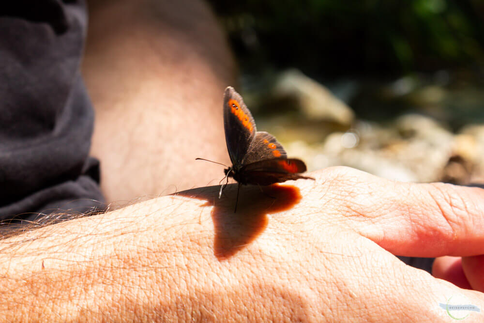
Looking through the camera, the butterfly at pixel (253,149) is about 14.4 cm away.
